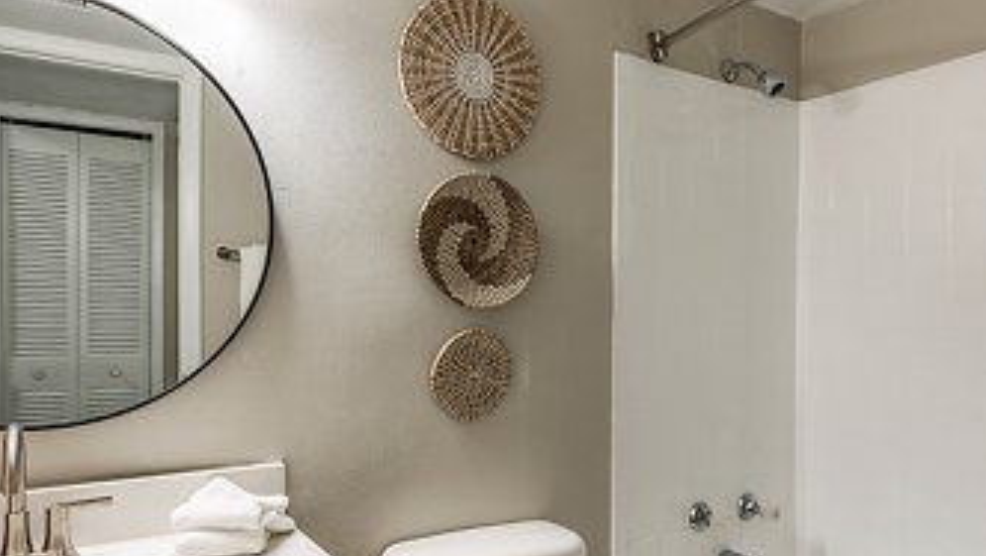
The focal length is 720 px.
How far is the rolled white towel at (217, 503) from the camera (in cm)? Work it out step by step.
Opposite edges: (171, 510), (265, 510)
Actual size ≈ 15.9 cm
Apparent size = 265 - 171 = 94 px
Depth = focal length · actual size / apparent size = 720 · 15.9 / 94 = 121.8 cm
